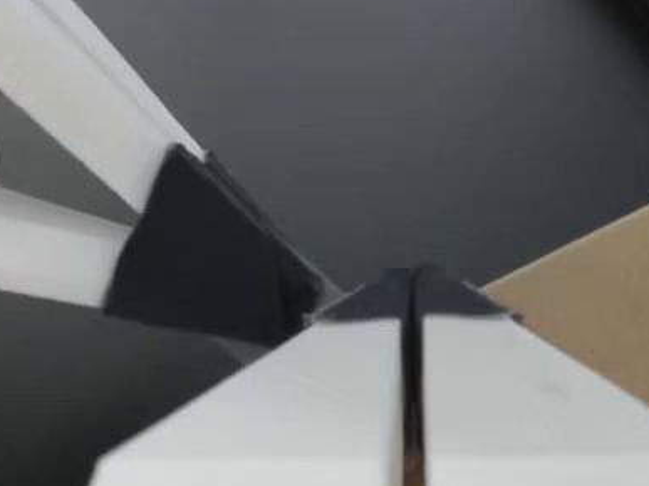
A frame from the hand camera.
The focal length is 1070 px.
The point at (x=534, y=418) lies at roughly 7.4cm from the camera.
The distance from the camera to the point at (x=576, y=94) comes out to 31.3cm.
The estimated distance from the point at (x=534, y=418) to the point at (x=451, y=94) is 24.9cm.
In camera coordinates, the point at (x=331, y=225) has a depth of 29.4cm.
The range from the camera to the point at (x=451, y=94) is 31.5cm.
